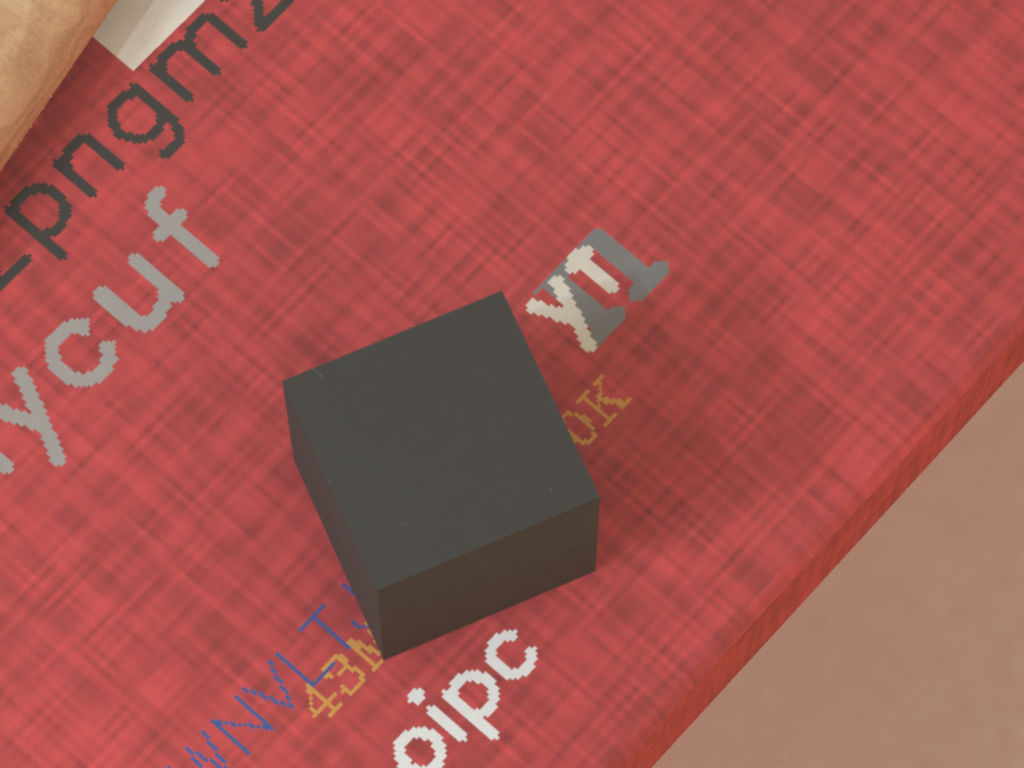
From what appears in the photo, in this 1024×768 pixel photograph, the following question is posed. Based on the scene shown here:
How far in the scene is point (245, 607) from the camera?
740mm

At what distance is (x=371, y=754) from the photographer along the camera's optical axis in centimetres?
73.1

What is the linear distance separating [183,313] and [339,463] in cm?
6.7

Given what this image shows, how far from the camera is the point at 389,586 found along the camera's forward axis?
69.9 cm

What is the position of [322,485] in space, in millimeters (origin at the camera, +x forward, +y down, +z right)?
(717, 17, -32)

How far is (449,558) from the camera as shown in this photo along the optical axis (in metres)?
0.70

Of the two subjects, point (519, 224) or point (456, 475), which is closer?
point (456, 475)

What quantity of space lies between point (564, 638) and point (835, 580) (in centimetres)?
67.4

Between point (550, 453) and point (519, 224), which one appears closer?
point (550, 453)

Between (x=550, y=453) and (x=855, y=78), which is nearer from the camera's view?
(x=550, y=453)

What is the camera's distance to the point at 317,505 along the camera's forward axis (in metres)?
0.74

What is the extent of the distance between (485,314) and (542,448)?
26 mm

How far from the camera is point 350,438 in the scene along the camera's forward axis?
708 millimetres

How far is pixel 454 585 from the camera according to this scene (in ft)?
2.34

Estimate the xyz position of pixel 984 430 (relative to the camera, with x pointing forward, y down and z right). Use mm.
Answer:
(1423, 16, 160)

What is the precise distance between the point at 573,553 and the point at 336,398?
2.02 inches

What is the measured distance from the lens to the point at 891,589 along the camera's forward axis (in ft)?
4.60

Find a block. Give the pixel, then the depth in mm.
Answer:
(443, 474), 706 mm
